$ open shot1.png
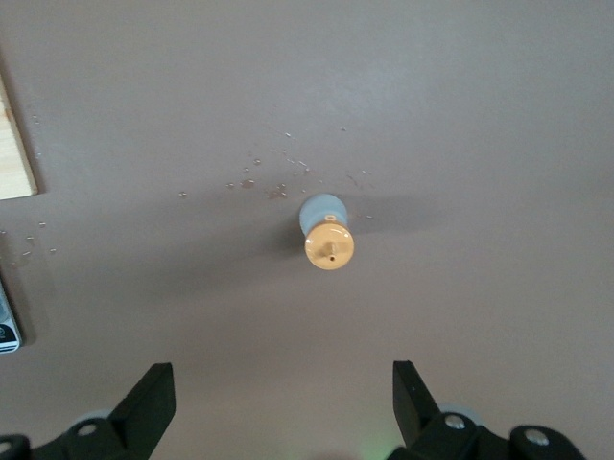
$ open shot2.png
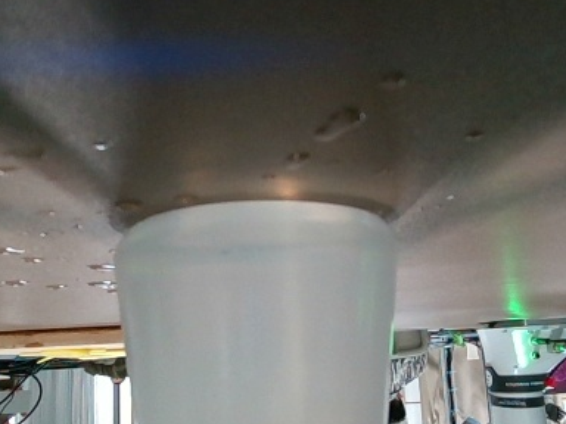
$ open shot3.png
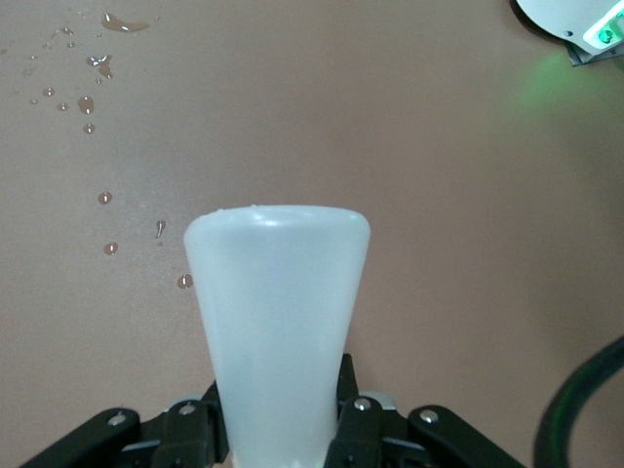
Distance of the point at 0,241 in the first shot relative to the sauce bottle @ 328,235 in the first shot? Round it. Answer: 52 centimeters
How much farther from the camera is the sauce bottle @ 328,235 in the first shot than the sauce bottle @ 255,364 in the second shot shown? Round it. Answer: 29 centimeters
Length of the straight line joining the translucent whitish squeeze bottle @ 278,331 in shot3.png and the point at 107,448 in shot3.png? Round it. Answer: 6 centimeters
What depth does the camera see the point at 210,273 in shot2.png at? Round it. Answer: 11 centimeters
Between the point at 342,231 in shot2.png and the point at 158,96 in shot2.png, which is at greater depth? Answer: the point at 342,231 in shot2.png
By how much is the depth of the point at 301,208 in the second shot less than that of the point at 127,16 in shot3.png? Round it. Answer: 27 centimeters
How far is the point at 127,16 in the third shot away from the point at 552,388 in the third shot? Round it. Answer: 55 centimeters
